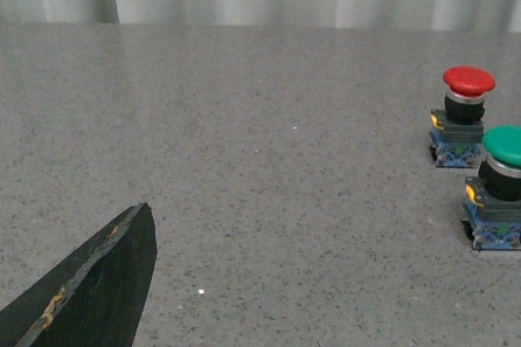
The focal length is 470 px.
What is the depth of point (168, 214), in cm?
32.7
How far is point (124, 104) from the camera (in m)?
0.47
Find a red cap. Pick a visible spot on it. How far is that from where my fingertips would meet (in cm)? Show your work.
Where the fingertips would meet: pixel (336, 201), depth ≈ 10.2 cm
Red cap: pixel (467, 81), depth ≈ 35.0 cm
Forward = object depth - fingertip depth = 35.0 - 10.2 = 24.8 cm
Right of the fingertips ≈ 12.4 cm
Down from the fingertips ≈ -4.5 cm
Straight-line distance = sqrt(forward^2 + right^2 + down^2) = sqrt(24.8^2 + 12.4^2 + (-4.5)^2) = 28.1 cm
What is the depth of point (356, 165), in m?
0.38
